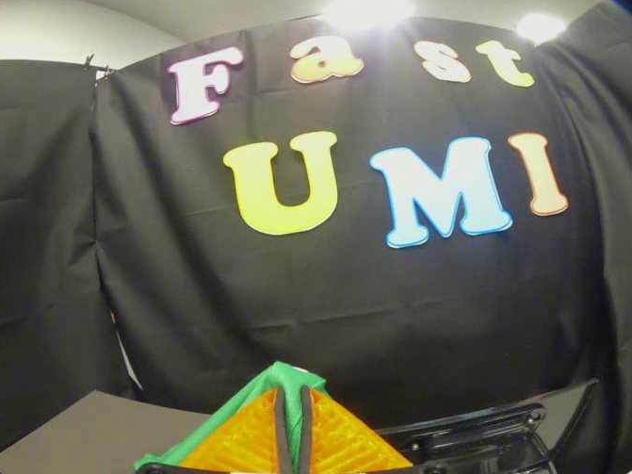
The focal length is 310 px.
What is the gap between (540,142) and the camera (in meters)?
0.793

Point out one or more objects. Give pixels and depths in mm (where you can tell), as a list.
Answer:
- black cloth wall (348,292): 828 mm
- washing machine (500,472)

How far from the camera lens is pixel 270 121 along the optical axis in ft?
2.880

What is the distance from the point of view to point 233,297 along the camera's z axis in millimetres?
849

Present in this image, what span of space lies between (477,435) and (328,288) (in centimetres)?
62.1

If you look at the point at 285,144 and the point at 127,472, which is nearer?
the point at 127,472

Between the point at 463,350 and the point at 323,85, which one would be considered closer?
the point at 463,350

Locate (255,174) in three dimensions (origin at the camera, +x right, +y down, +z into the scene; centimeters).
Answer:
(-17.2, -20.9, 86.8)

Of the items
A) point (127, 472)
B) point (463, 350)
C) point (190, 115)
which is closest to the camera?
point (127, 472)

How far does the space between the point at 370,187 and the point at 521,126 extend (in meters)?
0.607

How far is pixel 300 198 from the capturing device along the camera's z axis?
861 millimetres

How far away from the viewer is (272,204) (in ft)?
2.830

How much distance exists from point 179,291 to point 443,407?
930 mm

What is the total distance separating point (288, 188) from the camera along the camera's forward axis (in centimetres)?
86.4

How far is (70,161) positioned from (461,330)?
1.310 metres

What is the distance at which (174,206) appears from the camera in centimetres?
84.3

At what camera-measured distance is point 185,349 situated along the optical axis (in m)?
0.844

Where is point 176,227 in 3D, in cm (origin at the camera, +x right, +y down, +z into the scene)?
(-41.0, -4.0, 84.8)
